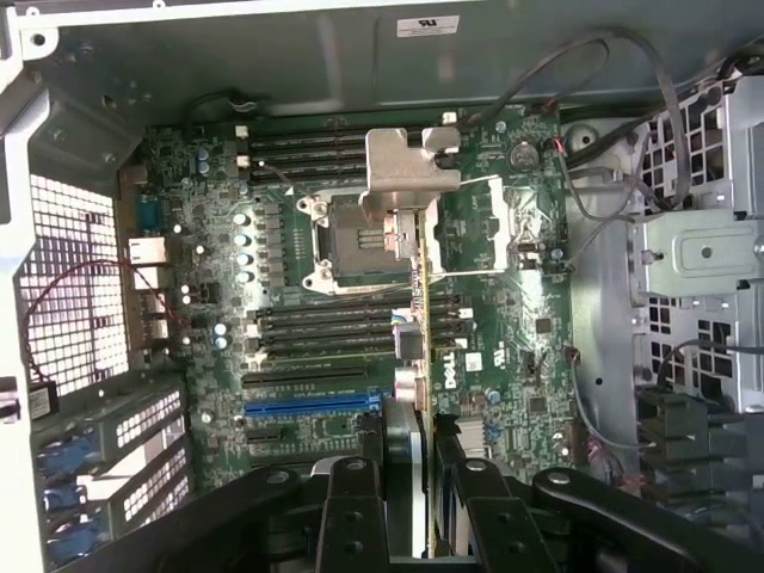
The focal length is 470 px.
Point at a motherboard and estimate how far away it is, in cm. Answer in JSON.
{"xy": [288, 287], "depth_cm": 33.8}
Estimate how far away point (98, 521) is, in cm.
23.4
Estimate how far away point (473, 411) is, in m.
0.345
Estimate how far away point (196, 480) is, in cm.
34.3
